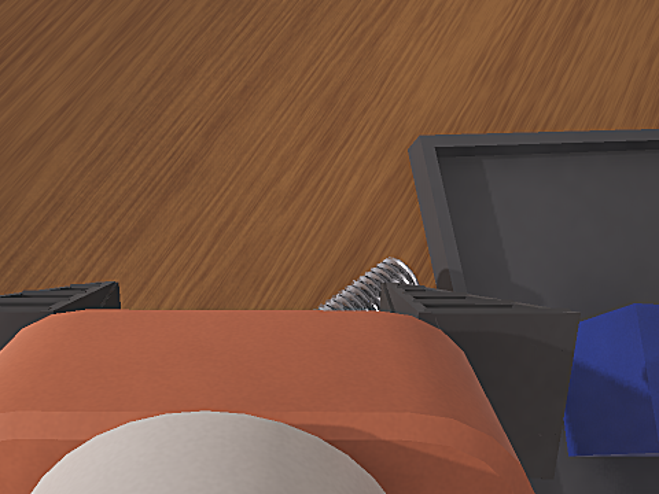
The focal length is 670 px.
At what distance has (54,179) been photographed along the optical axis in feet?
0.81

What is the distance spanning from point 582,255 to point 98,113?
21.4 centimetres

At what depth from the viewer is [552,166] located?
1.015 feet

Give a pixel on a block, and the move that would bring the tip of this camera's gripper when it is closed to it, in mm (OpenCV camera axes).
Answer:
(652, 383), offset (128, 30, 58)

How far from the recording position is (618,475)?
0.27 metres

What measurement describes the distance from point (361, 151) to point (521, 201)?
7.4cm

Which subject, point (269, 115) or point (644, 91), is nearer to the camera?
point (269, 115)

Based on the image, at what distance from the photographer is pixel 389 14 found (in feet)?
1.04

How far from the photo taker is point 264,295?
25.6cm

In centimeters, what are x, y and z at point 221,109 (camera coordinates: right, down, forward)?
(-4.5, -5.8, 27.7)

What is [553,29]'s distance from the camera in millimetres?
341

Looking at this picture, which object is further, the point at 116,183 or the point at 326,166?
the point at 326,166

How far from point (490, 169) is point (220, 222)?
0.404ft

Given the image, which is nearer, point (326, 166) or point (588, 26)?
point (326, 166)

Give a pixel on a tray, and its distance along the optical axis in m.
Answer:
(581,250), 0.299 m

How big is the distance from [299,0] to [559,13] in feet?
0.45

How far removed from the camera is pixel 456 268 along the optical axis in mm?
267

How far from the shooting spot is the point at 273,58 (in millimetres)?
291

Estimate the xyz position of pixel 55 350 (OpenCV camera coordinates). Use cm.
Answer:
(-4.2, 1.6, 10.0)
